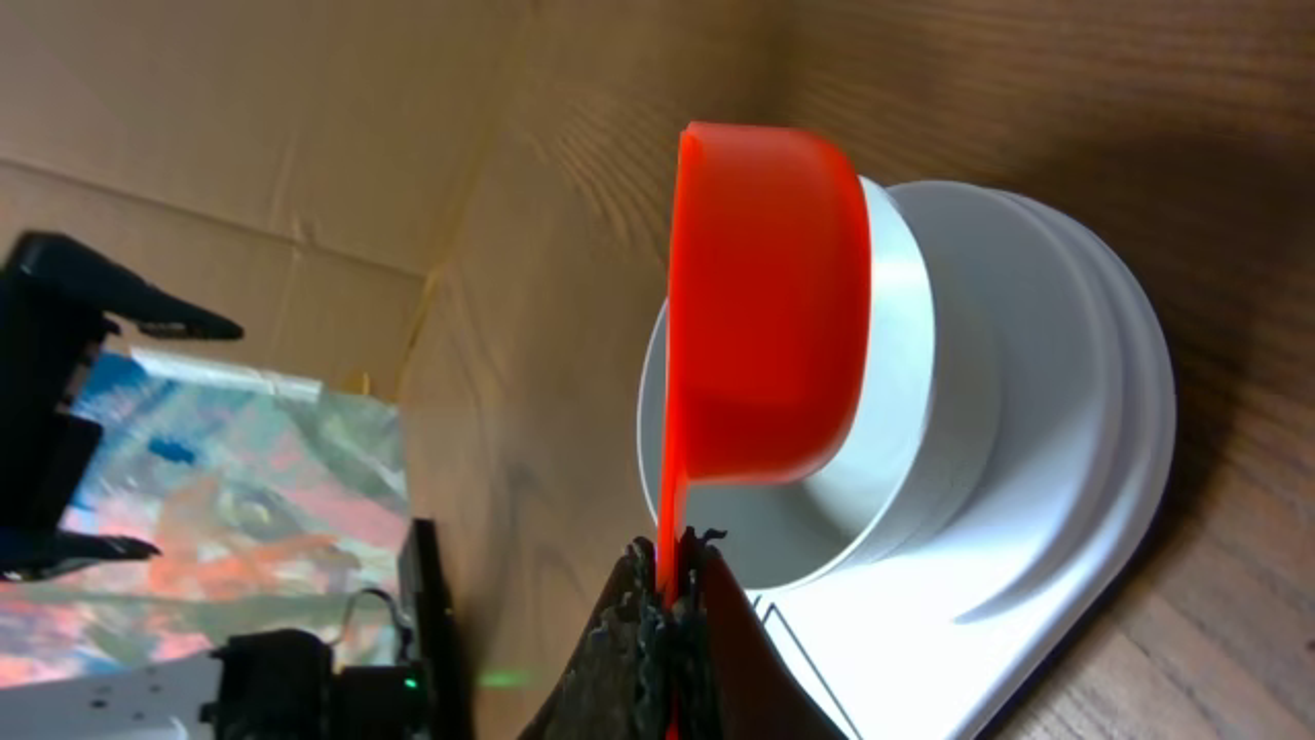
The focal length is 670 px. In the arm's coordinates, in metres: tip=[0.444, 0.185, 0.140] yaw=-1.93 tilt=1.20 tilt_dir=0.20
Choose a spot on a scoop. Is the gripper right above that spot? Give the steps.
Scoop: pixel (769, 278)
Going straight down, the gripper lands at: (1118, 661)
Offset right in the image ≈ 0.027 m, ignoring height (the point only appears left of the landing spot because of the viewpoint)
Offset up in the image ≈ 0.042 m
Image right, in the arm's axes = (cos(yaw), sin(yaw)) = (cos(-1.93), sin(-1.93)) = (-0.352, -0.936)
Image up, in the arm's axes = (-sin(yaw), cos(yaw)) = (0.936, -0.352)
Move = offset right × image right + offset up × image up = 0.027 × (-0.352, -0.936) + 0.042 × (0.936, -0.352) = (0.030, -0.040) m
Target = tip + move = (0.444, 0.185) + (0.030, -0.040) = (0.474, 0.145) m
Distance to move = √(0.030² + (-0.040)²) = 0.050 m
Lined up (within 0.02 m)? 0.050 ≥ 0.02, so no
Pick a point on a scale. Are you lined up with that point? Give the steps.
Scale: pixel (915, 636)
Going straight down, the gripper lands at: (1118, 661)
Offset right in the image ≈ -0.045 m
Offset up in the image ≈ 0.009 m
Image right, in the arm's axes = (cos(yaw), sin(yaw)) = (cos(-1.93), sin(-1.93)) = (-0.352, -0.936)
Image up, in the arm's axes = (-sin(yaw), cos(yaw)) = (0.936, -0.352)
Move = offset right × image right + offset up × image up = -0.045 × (-0.352, -0.936) + 0.009 × (0.936, -0.352) = (0.024, 0.039) m
Target = tip + move = (0.444, 0.185) + (0.024, 0.039) = (0.468, 0.224) m
Distance to move = √(0.024² + 0.039²) = 0.046 m
Lined up (within 0.02 m)? 0.046 ≥ 0.02, so no
